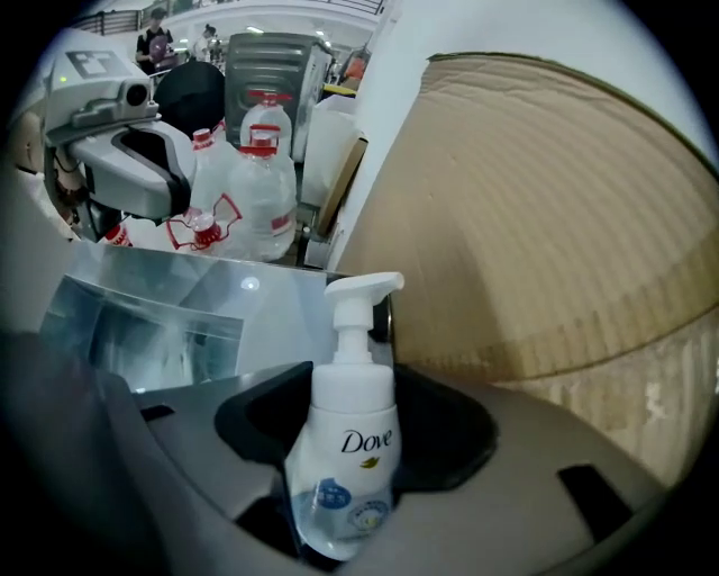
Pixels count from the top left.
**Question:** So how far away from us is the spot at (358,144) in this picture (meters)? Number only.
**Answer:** 0.49

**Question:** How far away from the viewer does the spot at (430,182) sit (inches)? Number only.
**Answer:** 5

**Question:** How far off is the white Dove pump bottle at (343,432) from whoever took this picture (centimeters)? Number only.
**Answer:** 7

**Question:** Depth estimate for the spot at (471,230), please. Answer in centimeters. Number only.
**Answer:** 8

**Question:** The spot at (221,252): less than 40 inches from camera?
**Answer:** Yes

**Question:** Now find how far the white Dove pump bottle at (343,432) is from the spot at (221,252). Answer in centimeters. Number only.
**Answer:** 50

